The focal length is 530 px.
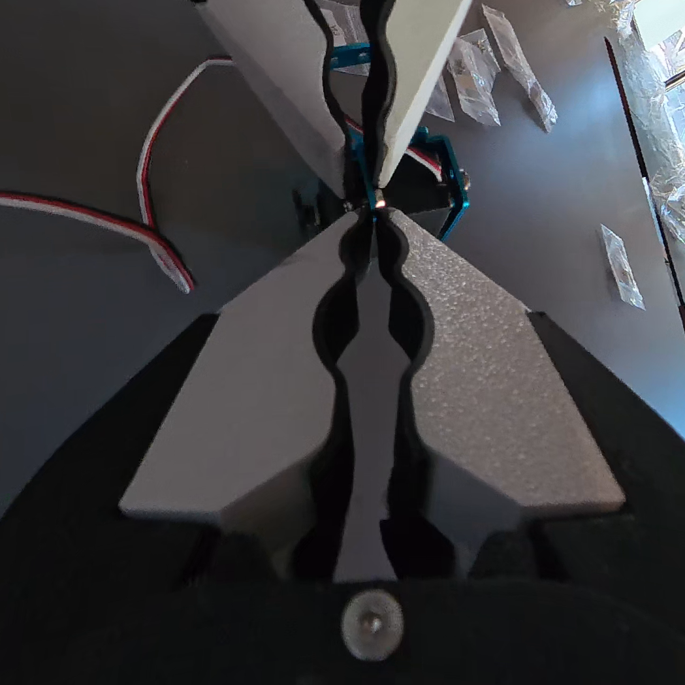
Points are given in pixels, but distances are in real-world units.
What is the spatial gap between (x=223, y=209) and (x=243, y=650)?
14.2cm

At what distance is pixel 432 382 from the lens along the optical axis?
0.271 feet

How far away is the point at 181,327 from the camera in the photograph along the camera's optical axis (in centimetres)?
15.5

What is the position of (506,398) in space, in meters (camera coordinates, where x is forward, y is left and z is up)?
(0.080, -0.025, -0.007)

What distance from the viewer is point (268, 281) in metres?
0.105

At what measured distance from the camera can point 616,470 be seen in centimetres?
7.0

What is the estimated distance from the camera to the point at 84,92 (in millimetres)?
152

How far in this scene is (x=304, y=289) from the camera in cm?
10.2

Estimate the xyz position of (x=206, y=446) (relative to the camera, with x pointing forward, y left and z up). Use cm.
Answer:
(7.7, 1.8, -1.3)

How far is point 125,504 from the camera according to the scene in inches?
2.81

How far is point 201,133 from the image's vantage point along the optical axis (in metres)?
0.174

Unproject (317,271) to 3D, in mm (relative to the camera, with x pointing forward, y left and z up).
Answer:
(106, 5, 16)

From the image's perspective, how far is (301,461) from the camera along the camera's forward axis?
0.074 metres

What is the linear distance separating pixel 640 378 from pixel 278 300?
13.05 inches
